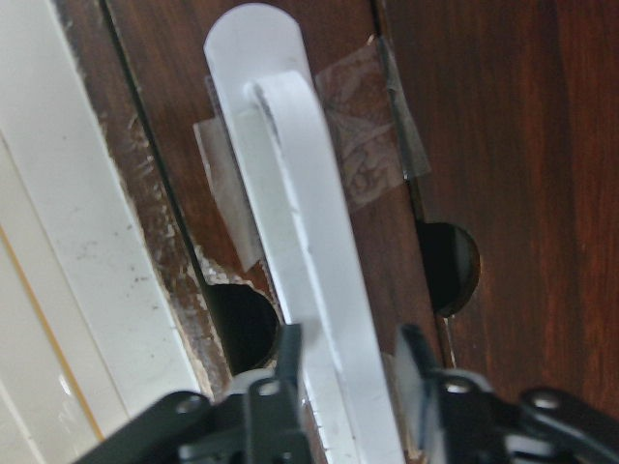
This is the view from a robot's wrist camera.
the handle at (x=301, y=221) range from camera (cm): 12
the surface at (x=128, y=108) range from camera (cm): 13
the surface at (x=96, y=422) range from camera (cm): 16
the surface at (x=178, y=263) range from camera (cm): 15
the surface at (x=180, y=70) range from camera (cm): 14
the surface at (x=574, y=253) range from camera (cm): 18
